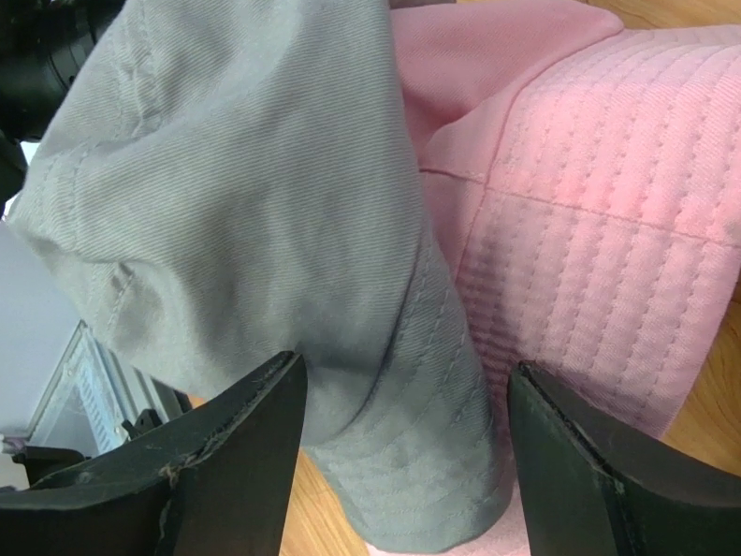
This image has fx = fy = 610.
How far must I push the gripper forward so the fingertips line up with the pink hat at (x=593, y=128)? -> 4 cm along the approach axis.
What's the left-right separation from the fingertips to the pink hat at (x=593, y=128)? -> 4 cm to the right, roughly.
